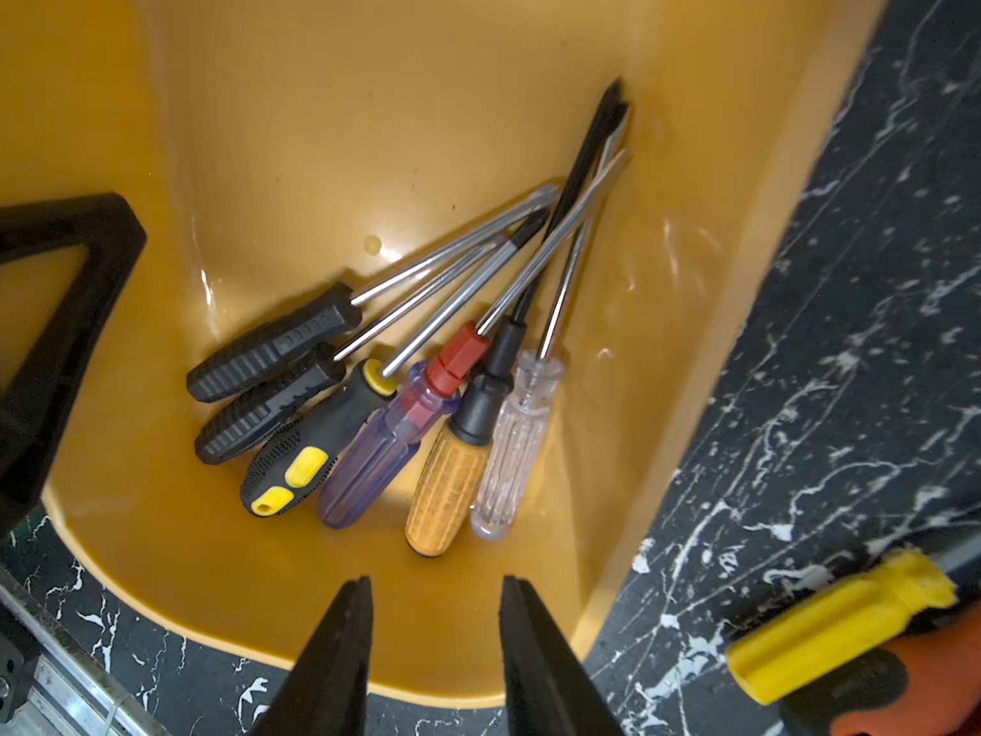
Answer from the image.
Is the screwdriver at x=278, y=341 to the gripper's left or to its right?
left
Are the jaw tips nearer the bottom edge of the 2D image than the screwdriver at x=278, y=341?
yes
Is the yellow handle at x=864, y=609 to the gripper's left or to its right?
right
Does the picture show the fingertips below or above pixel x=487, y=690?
above
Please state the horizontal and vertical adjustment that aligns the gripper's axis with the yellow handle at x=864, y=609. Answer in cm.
13.5 centimetres right, 4.0 centimetres down
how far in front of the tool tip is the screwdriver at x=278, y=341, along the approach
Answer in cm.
7.4 centimetres
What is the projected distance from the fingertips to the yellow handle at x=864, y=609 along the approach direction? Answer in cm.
2.8 centimetres
